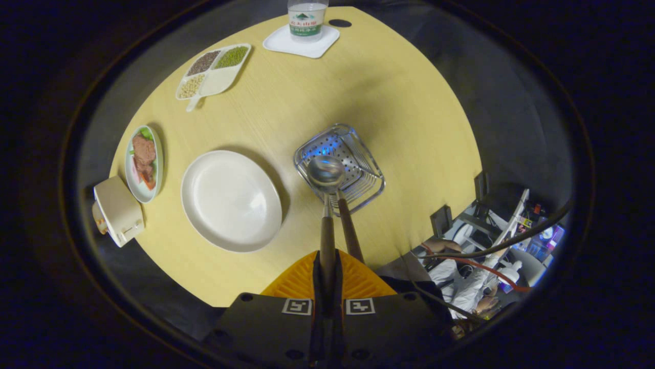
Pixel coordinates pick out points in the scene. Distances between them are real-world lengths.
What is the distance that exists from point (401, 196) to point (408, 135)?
0.455 ft

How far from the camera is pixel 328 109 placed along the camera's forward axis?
25.7cm

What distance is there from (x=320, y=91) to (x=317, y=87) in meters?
0.013

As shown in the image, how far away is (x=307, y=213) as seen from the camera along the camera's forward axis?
12.06 inches

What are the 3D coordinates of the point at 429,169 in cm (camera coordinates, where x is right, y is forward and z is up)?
(20.4, 30.5, 5.1)

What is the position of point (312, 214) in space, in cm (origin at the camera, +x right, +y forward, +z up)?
(-3.4, 30.8, -4.9)

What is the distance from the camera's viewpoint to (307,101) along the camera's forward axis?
25.0cm

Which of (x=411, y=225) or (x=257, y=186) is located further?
(x=411, y=225)

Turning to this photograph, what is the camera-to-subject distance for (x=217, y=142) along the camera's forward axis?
249 mm

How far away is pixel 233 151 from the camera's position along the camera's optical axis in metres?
0.260

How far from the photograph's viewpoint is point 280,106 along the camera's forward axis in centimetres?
24.7

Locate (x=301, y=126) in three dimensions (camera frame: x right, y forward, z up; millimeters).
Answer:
(-50, 262, 125)

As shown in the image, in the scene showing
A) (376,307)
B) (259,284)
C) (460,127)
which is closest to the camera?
(376,307)

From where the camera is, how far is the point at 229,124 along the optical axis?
243mm

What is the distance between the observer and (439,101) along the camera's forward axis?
0.869 ft

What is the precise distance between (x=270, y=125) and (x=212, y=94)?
16.0 centimetres

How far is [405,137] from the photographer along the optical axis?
282 millimetres

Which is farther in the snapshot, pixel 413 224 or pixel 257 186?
pixel 413 224

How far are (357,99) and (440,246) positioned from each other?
3.653 feet

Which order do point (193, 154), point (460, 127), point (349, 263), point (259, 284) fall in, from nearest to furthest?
point (349, 263) → point (193, 154) → point (460, 127) → point (259, 284)

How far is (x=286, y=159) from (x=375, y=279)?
0.811 ft

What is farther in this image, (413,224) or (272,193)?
(413,224)

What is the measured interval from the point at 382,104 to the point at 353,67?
0.349 feet
